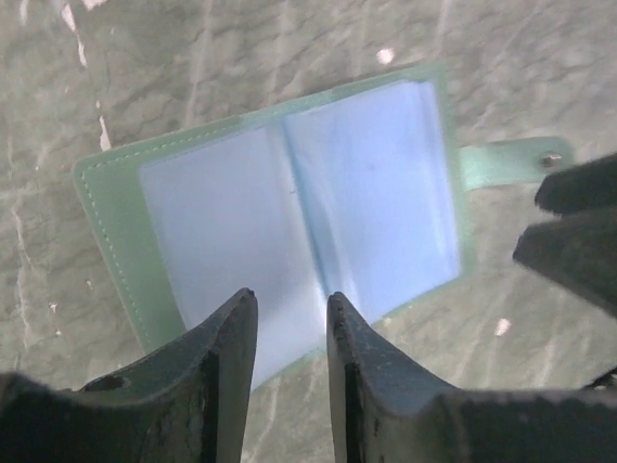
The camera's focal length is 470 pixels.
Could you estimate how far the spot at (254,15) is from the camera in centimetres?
Roughly 17.3 cm from the viewpoint.
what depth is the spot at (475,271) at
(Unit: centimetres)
Approximately 24.3 cm.
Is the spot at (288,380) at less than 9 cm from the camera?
no
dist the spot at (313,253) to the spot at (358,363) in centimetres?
Best guess: 10.4 cm.
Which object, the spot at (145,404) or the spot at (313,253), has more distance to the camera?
Looks like the spot at (313,253).
